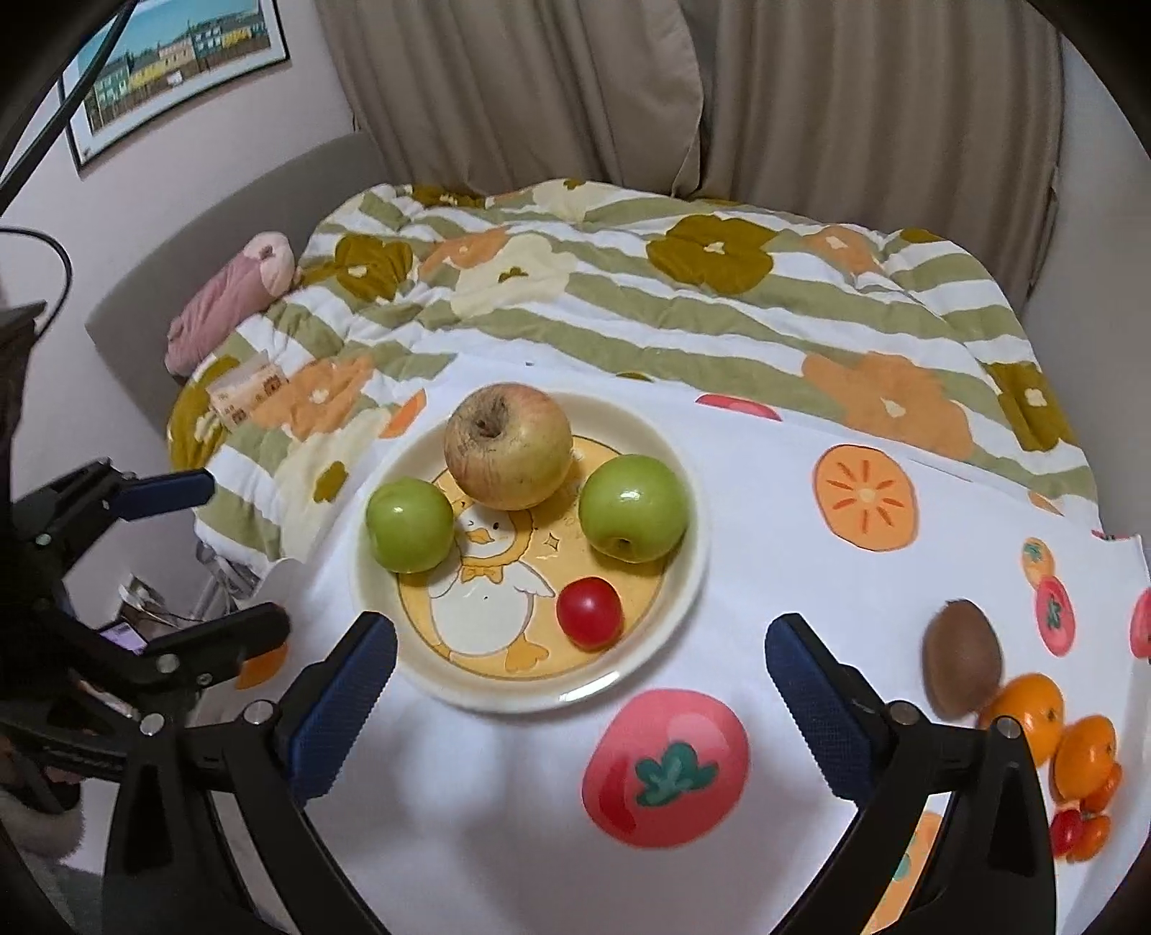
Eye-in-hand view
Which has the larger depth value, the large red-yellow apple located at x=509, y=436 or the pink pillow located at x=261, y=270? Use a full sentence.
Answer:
Comparing the large red-yellow apple located at x=509, y=436 with the pink pillow located at x=261, y=270, the object at greater depth is the pink pillow.
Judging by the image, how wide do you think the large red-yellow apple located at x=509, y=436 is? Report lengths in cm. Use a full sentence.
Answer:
Measured across, the large red-yellow apple located at x=509, y=436 comes to 6.8cm.
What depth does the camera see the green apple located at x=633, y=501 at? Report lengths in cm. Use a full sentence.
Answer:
From where the picture was taken, the green apple located at x=633, y=501 is about 20.3cm away.
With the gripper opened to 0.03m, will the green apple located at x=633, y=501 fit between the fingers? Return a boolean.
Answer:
False
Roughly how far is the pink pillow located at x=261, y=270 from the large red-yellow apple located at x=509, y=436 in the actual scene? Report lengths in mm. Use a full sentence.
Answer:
The distance separating the pink pillow located at x=261, y=270 and the large red-yellow apple located at x=509, y=436 is roughly 895mm.
